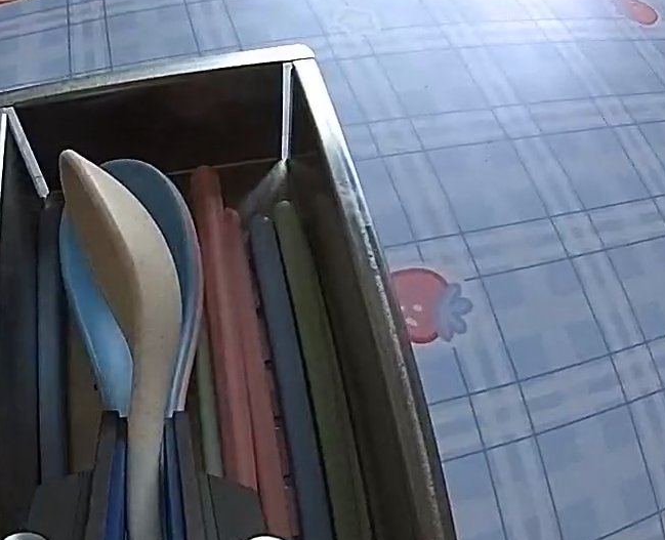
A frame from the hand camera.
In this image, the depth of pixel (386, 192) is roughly 20.2 cm.
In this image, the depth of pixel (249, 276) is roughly 17.6 cm.
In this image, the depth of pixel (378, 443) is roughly 13.6 cm.
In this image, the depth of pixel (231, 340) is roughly 15.9 cm.
